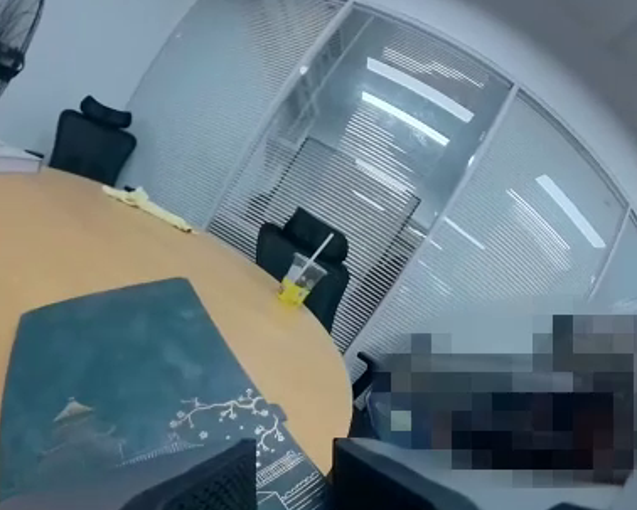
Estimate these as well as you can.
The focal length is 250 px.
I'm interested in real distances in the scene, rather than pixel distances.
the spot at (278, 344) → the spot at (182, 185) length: 4.5 feet
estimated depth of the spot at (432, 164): 4.3 feet
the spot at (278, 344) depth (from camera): 1.3 feet
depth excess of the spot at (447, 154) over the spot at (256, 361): 3.3 feet
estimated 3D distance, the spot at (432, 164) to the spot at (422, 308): 2.5 feet
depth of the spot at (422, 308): 4.1 feet
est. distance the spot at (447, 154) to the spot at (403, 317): 3.0 feet
